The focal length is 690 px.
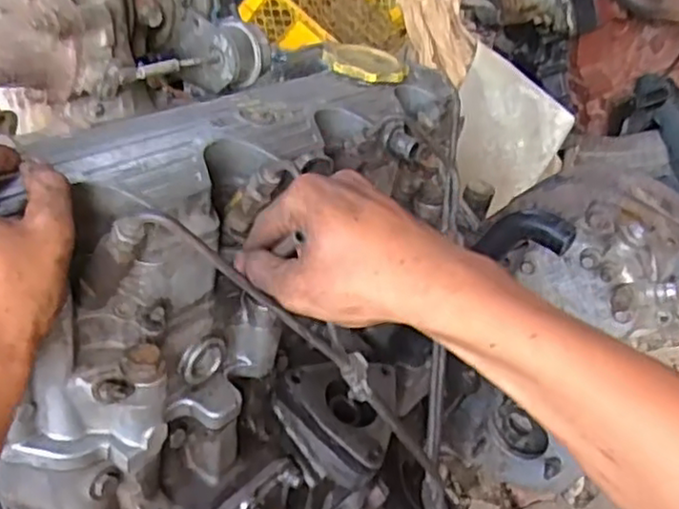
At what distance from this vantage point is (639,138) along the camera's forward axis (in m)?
1.530

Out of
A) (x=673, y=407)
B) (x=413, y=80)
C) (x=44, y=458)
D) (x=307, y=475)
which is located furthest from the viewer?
(x=413, y=80)

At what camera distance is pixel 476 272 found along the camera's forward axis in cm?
31.0

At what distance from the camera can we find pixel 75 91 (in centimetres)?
54.4

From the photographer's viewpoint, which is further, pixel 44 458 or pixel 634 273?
pixel 634 273

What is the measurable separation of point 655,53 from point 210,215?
58.61 inches

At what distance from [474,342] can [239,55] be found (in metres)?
0.384

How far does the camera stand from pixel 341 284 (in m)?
0.326

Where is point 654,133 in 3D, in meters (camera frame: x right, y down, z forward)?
(0.691, -0.264, 1.523)

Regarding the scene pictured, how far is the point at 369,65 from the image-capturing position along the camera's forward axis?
2.021ft

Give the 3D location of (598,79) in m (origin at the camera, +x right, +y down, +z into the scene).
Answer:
(0.580, -0.392, 1.556)

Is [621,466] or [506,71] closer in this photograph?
[621,466]

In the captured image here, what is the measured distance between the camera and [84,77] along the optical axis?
1.764 ft

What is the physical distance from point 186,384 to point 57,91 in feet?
0.839

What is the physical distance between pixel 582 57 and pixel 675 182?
342mm

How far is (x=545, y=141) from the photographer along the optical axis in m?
1.311

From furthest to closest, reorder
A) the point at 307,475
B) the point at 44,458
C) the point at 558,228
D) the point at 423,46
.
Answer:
1. the point at 423,46
2. the point at 307,475
3. the point at 558,228
4. the point at 44,458

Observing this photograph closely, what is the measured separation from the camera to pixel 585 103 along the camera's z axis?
1.583 m

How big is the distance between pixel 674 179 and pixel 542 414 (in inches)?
53.26

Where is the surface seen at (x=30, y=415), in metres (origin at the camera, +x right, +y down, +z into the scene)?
(-0.179, 0.093, 0.403)

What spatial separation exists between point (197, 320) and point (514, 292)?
9.08 inches

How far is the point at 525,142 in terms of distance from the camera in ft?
4.238

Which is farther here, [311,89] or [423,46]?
[423,46]
